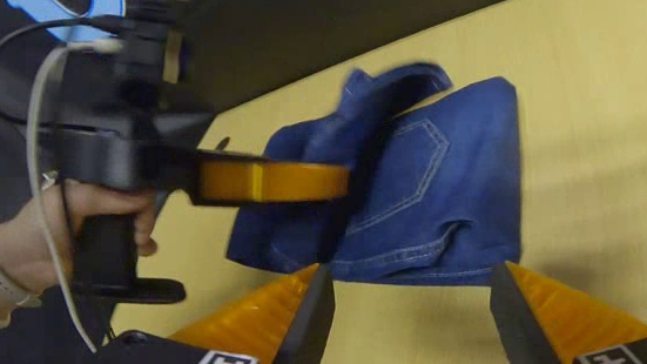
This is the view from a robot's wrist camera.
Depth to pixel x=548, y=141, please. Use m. 0.287 m
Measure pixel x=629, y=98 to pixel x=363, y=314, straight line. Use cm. 32.7 cm
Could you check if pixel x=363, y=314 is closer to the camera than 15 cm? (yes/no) no
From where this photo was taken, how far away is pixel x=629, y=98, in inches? 9.5 in
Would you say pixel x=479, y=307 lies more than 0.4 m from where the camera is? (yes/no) no
